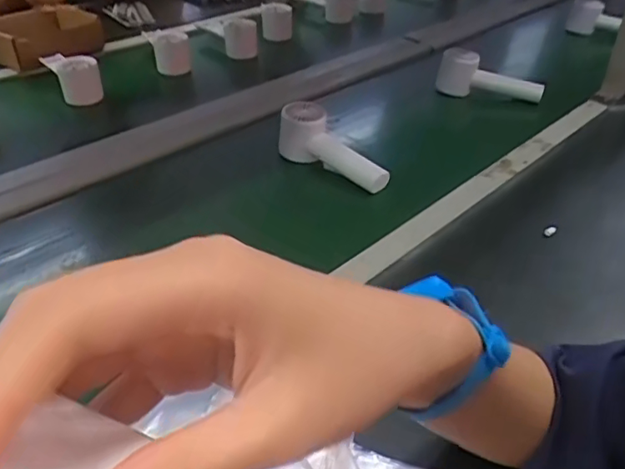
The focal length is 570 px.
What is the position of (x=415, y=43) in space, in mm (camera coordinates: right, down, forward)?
(192, -357, 1060)

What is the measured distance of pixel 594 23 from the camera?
119.9cm

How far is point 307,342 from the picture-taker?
0.501ft

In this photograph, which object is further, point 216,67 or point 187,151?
point 216,67

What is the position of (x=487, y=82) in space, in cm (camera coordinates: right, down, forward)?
(26.4, -23.0, 85.5)

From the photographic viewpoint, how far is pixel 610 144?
0.768 meters

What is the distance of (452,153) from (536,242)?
480 mm

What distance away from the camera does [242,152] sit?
0.704 m

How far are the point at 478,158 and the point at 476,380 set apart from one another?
0.852 m

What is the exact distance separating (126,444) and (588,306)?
490 mm

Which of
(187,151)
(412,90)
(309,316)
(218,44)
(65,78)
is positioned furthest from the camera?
(218,44)

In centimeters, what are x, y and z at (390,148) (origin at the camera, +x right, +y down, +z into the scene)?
(14.8, -16.3, 106.9)

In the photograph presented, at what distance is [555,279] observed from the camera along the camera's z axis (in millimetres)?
535

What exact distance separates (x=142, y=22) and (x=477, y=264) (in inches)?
32.17

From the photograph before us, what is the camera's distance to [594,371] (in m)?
0.315

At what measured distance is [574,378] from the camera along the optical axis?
1.052 ft

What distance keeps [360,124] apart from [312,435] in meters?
0.937

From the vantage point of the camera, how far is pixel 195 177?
739 mm

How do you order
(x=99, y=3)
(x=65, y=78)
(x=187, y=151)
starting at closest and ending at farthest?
(x=187, y=151) < (x=65, y=78) < (x=99, y=3)

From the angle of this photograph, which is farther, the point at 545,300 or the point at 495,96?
the point at 495,96

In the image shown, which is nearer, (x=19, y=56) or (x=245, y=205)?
(x=245, y=205)

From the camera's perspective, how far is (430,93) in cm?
88.4

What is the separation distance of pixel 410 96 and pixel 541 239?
0.412 meters
